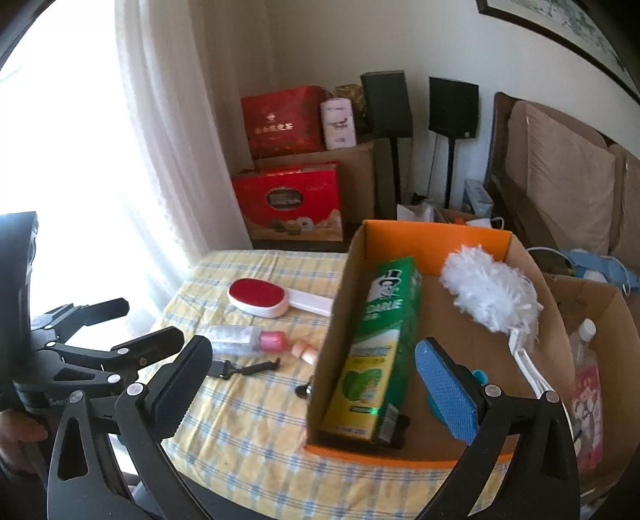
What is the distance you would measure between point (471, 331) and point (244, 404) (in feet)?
1.004

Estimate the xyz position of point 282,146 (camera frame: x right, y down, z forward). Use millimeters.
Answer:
(-93, -358, 679)

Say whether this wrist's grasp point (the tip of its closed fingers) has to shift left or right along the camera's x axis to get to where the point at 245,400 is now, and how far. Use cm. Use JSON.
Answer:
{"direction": "left", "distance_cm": 8.5}

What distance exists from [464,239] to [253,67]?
2.747 feet

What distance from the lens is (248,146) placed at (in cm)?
69.1

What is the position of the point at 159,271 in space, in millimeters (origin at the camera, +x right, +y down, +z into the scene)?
(-379, 16, 525)

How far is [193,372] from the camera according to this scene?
81mm

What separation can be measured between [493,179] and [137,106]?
1.147 meters

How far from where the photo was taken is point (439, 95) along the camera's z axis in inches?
24.57

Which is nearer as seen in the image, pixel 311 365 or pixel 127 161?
pixel 311 365

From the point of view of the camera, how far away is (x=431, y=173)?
3.051ft

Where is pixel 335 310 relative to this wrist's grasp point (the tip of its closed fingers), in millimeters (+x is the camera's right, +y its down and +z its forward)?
(20, 7, 109)

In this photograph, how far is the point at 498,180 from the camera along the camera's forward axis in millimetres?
696

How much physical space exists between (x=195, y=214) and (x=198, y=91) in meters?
0.306

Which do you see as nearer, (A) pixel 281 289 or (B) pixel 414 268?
(B) pixel 414 268

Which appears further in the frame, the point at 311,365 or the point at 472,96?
the point at 472,96

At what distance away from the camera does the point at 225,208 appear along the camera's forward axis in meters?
0.619

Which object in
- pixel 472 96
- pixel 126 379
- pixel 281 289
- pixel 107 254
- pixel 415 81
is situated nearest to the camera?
pixel 126 379

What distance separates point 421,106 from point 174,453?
1.188 m

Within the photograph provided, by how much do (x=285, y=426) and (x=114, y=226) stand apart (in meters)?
0.507

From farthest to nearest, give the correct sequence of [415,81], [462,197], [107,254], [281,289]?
[462,197] > [415,81] > [107,254] > [281,289]

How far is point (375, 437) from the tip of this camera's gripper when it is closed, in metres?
0.121

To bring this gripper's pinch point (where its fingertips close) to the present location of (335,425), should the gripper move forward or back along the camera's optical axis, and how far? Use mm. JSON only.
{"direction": "forward", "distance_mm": 58}

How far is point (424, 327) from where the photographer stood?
0.296 metres

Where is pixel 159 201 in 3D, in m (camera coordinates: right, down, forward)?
(-0.306, -0.127, 0.410)

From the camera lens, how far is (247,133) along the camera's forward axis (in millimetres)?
659

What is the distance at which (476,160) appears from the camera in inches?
33.13
